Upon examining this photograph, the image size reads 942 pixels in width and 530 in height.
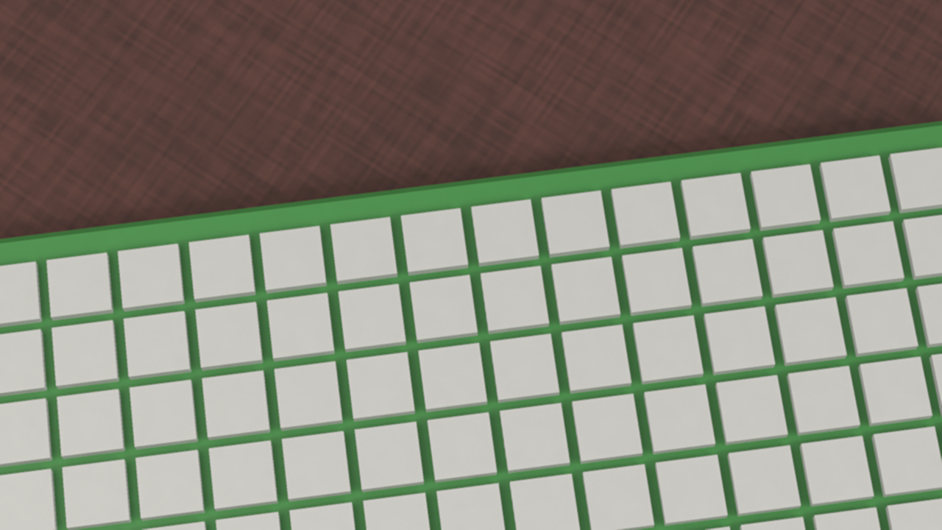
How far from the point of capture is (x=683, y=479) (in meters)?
0.584

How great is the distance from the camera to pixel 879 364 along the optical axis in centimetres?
59.3

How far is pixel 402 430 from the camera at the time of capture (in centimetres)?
58.8

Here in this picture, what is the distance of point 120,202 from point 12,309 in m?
0.048

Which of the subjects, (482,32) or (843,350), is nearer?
(843,350)

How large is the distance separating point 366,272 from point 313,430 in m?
0.044

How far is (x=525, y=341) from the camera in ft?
1.955

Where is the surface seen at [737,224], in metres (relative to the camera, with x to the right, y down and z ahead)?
(0.071, -0.011, 0.606)

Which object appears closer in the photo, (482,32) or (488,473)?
(488,473)

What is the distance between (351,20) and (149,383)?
124mm

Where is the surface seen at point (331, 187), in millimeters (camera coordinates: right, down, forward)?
(-39, -22, 631)

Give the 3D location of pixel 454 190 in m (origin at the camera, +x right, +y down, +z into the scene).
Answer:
(-0.004, -0.020, 0.613)

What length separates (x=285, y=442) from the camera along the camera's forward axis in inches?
23.13

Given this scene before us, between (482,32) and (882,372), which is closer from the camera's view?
(882,372)

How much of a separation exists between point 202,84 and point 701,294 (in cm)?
15.5

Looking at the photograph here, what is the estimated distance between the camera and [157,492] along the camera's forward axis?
1.915ft

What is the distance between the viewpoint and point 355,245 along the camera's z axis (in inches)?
23.81

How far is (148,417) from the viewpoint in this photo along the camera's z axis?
1.935 ft

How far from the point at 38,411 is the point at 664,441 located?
0.163 meters

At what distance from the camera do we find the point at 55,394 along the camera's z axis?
59.5 centimetres

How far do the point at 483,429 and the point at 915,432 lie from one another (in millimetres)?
112
